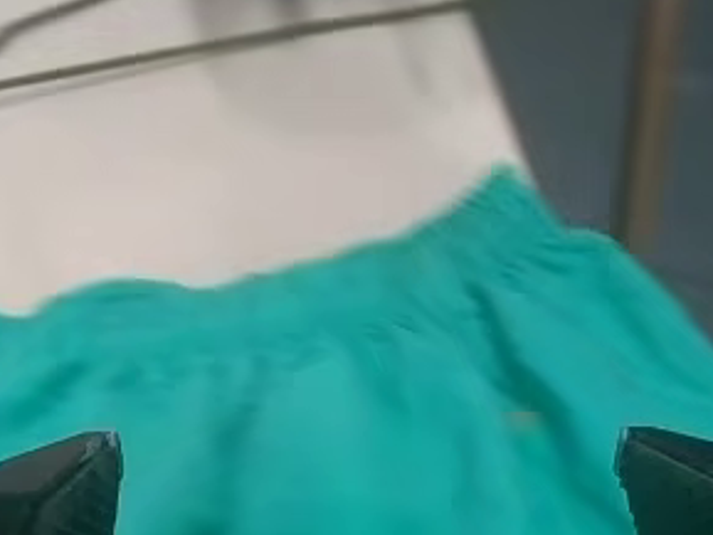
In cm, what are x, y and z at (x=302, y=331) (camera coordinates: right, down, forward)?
(-1.4, 1.7, 25.5)

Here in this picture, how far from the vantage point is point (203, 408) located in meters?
0.237

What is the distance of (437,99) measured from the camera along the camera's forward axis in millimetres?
359

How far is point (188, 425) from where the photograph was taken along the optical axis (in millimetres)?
232

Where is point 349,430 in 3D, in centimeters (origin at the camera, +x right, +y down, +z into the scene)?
(-0.2, 4.0, 23.3)

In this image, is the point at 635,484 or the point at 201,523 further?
the point at 201,523

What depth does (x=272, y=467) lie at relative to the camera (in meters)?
0.227

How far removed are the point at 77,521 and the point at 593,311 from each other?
178 mm

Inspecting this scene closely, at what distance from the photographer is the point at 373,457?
0.229 meters

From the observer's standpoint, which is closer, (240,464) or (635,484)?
(635,484)

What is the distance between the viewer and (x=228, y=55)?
0.403 metres

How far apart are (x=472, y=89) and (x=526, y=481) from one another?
18.1cm

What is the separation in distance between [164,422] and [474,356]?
0.259 feet

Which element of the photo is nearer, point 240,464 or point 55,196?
point 240,464

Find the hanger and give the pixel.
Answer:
(122, 30)

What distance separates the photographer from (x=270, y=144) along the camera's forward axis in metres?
0.353

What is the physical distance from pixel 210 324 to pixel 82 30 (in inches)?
8.87

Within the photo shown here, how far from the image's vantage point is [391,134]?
34.7 cm
